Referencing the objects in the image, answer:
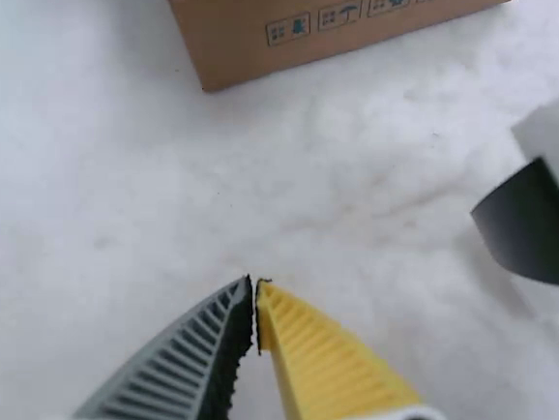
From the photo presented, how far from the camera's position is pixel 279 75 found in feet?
0.711

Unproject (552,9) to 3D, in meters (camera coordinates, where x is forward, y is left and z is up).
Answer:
(0.207, -0.131, 0.096)

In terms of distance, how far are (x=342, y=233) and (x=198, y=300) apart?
6.4cm

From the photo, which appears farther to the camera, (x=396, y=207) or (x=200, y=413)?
(x=396, y=207)

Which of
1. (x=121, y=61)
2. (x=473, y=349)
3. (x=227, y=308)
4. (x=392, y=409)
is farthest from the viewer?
(x=121, y=61)

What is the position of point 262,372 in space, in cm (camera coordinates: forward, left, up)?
(16.3, 0.6, -6.0)

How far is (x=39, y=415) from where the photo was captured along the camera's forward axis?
0.547ft

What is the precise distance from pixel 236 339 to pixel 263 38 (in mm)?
137

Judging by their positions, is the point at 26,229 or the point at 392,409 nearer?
the point at 392,409

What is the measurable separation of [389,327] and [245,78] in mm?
134

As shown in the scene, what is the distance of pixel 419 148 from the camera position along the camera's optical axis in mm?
188

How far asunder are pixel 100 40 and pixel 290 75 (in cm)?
11.6

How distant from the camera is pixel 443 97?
0.645ft

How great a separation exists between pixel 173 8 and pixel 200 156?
0.212ft

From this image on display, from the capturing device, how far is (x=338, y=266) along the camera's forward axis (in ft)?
0.571

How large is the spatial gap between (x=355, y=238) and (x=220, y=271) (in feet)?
0.187

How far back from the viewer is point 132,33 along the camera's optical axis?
247 mm

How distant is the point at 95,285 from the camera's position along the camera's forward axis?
0.185 meters

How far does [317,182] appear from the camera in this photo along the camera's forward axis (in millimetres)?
189

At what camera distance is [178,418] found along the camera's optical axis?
7.9 cm

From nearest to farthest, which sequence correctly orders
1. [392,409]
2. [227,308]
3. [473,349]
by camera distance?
[392,409], [227,308], [473,349]

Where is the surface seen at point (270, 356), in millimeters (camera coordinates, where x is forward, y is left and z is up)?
(165, 3, -55)

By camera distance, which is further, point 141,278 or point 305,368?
point 141,278
